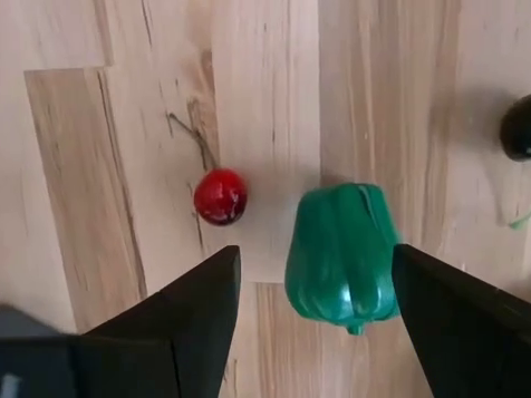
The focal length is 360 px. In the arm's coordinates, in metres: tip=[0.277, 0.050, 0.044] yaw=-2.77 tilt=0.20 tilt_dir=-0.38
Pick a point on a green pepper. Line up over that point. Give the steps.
Green pepper: pixel (344, 255)
Spot straight below the gripper: (324, 239)
Gap right in the picture ≈ 0.007 m
Gap up in the picture ≈ -0.005 m
Picture right, in the arm's axes = (cos(yaw), sin(yaw)) = (cos(-2.77), sin(-2.77)) = (-0.932, -0.363)
Picture up, in the arm's axes = (-sin(yaw), cos(yaw)) = (0.363, -0.932)
Move = gap right · picture right + gap up · picture up = 0.007 · (-0.932, -0.363) + (-0.005) · (0.363, -0.932) = (-0.008, 0.002) m
Goal = tip + move = (0.277, 0.050) + (-0.008, 0.002) = (0.269, 0.052) m
Distance to move = √((-0.008)² + 0.002²) = 0.008 m
Already lined up (within 0.02 m)? 0.008 < 0.02, so yes
